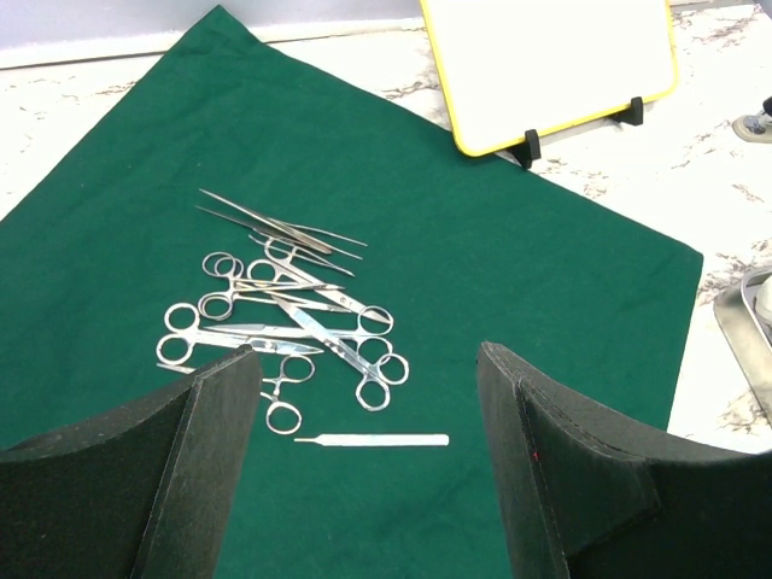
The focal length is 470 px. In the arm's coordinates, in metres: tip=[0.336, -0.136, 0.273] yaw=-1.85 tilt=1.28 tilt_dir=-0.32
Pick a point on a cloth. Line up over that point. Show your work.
Cloth: at (480, 252)
Spot straight below the gripper: (339, 443)
Gap right in the image ≈ 0.129 m
Gap up in the image ≈ 0.177 m
Image right, in the arm's axes = (cos(yaw), sin(yaw)) = (cos(-1.85), sin(-1.85)) = (-0.276, -0.961)
Image up, in the arm's axes = (-sin(yaw), cos(yaw)) = (0.961, -0.276)
Move = gap right × image right + gap up × image up = 0.129 × (-0.276, -0.961) + 0.177 × (0.961, -0.276) = (0.134, -0.173) m
Goal = tip + move = (0.336, -0.136) + (0.134, -0.173) = (0.470, -0.309) m
Distance to move = √(0.134² + (-0.173)²) = 0.219 m
Lined up before moving (within 0.02 m)? 0.219 ≥ 0.02, so no
